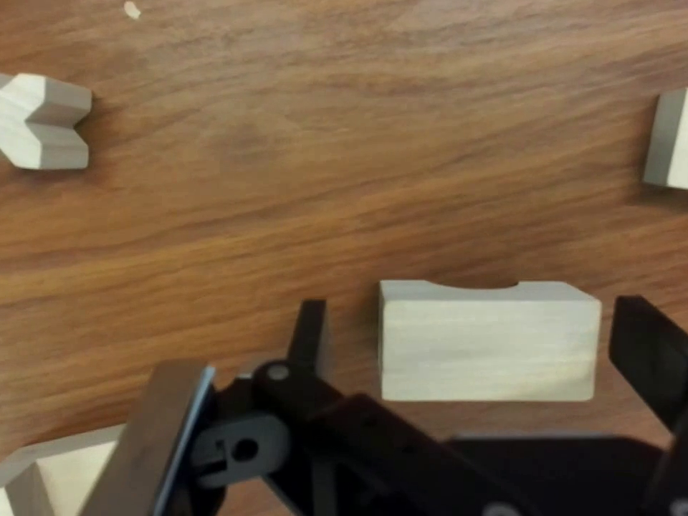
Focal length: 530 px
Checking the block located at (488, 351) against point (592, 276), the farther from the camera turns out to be point (592, 276).
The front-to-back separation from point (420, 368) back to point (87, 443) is 0.032 m.
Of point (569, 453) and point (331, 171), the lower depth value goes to point (569, 453).
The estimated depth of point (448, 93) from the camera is 0.170 m.
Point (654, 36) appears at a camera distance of 0.163 m.
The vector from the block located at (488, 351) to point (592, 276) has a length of 0.056 m.
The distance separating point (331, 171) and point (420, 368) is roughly 0.071 m.
